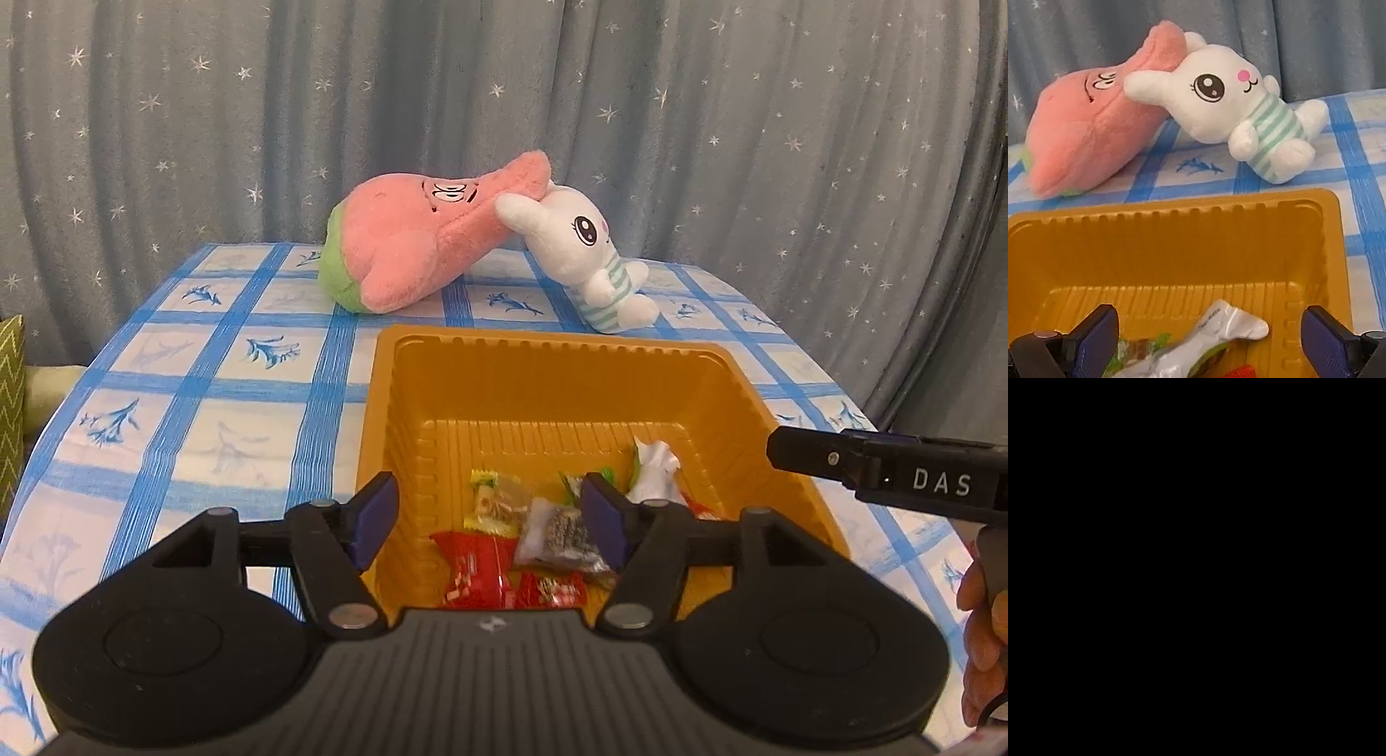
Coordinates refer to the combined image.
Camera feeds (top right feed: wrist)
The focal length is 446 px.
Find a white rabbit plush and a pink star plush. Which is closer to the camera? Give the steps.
White rabbit plush: pixel (1234, 105), depth ≈ 39.9 cm
Pink star plush: pixel (1092, 129), depth ≈ 44.6 cm
Compare the depths: 39.9 < 44.6
Closer to the camera: white rabbit plush
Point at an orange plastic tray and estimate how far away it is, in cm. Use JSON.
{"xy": [1152, 248], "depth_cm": 33.3}
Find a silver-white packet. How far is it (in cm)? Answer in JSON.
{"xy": [1175, 372], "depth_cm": 23.9}
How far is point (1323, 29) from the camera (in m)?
0.583
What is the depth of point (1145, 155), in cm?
56.4
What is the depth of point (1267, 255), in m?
0.316
